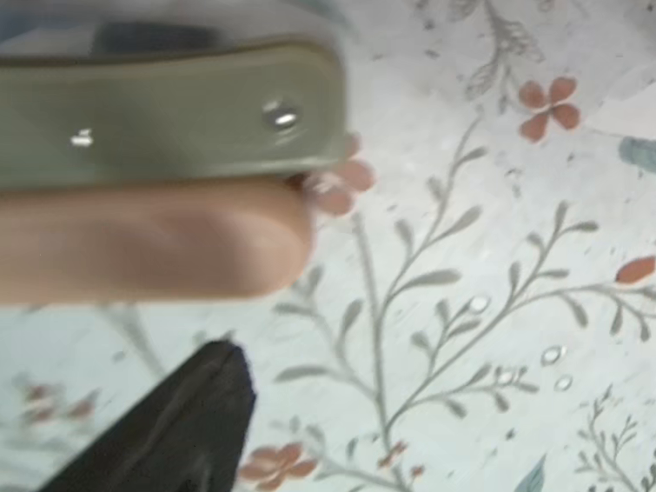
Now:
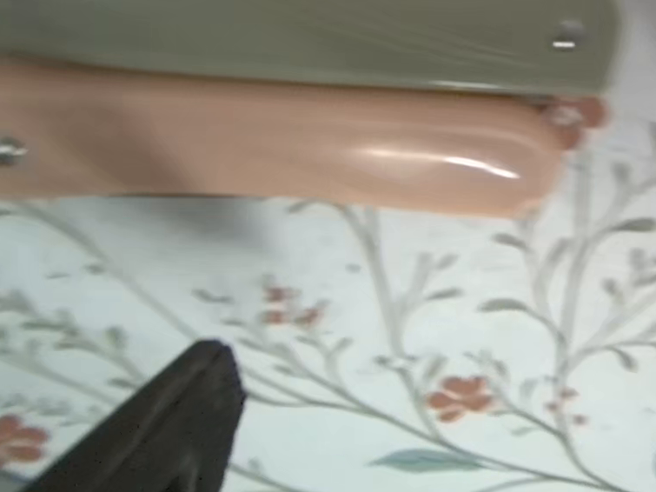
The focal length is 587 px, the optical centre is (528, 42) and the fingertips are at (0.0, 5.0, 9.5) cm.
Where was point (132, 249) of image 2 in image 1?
out of view
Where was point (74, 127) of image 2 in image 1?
out of view
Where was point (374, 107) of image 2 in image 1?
[82, 206]
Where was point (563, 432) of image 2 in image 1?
[402, 484]
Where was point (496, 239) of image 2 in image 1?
[278, 310]
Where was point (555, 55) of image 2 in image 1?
[275, 131]
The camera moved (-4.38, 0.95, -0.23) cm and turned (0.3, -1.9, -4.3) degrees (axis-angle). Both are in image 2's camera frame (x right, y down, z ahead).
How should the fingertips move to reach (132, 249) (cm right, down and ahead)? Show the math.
Match in image 1: out of view, so can't triangulate
Depth ≈ 10.4 cm
Right of the camera ≈ -7.0 cm
Down from the camera ≈ 3.5 cm
From the fingertips = (right, down, depth) - fingertips = (-7.0, 3.5, 10.4) - (0.0, 5.0, 9.5) = (-7.0, -1.5, 0.9) cm
Would the fingertips close on that exact spot? no
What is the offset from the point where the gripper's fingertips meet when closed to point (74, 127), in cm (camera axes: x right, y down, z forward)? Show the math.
Match in image 1: out of view, so can't triangulate
Depth ≈ 8.4 cm
Right of the camera = (x - centre x) · depth / focal length = (74 - 528) · 8.4 / 587 = -6.5 cm
Down from the camera = (y - centre y) · depth / focal length = (127 - 42) · 8.4 / 587 = 1.2 cm
From the fingertips = (right, down, depth) - fingertips = (-6.5, 1.2, 8.4) - (0.0, 5.0, 9.5) = (-6.5, -3.8, -1.1) cm
Would the fingertips close on that exact spot? no
